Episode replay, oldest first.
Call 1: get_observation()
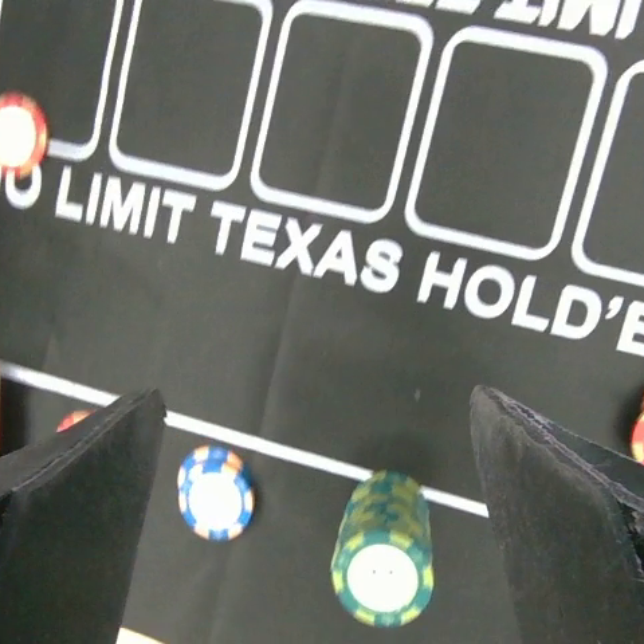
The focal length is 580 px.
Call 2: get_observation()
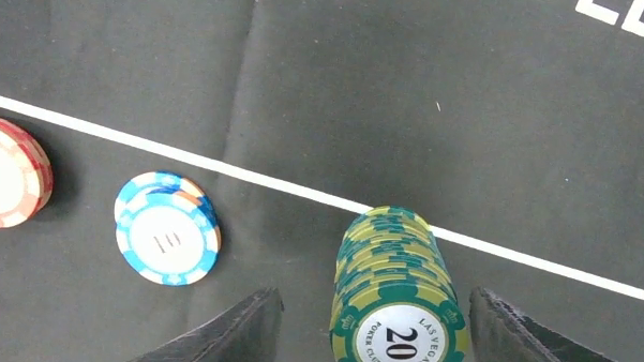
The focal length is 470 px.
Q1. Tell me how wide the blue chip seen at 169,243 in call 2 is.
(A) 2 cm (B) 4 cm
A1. B

